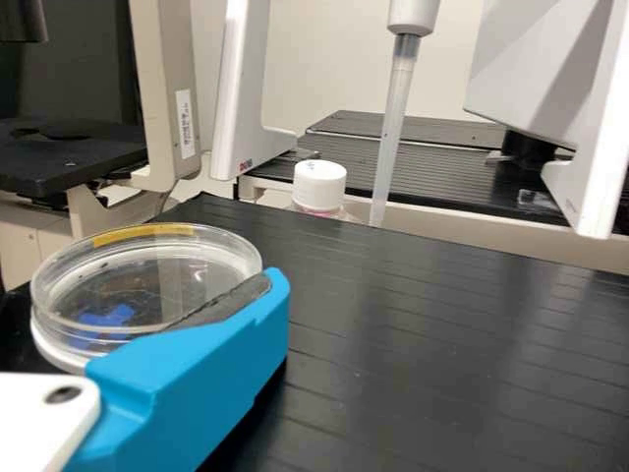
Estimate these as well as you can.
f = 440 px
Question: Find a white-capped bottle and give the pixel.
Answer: (319, 186)

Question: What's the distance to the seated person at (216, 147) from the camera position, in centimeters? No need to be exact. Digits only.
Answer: Seated person not found

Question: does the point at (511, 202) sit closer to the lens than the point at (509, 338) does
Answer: No

